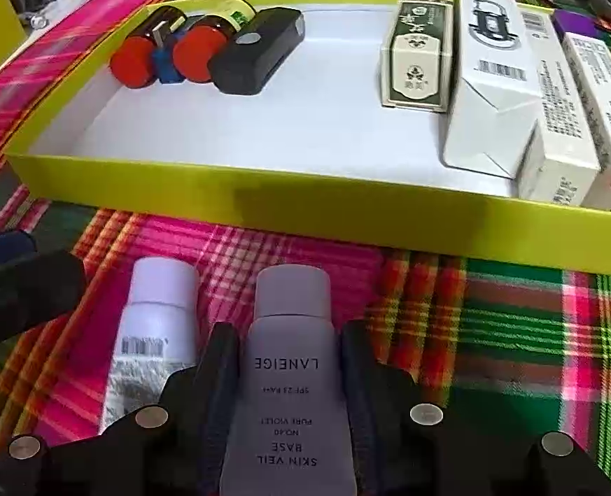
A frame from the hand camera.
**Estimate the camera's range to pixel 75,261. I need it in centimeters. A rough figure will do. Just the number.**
11

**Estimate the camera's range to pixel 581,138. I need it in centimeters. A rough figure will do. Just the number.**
12

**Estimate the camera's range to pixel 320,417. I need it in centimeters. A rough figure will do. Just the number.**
11

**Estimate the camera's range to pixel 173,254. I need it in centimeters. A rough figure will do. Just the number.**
16

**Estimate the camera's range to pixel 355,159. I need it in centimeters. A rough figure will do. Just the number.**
18

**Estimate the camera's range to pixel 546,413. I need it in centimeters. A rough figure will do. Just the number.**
11

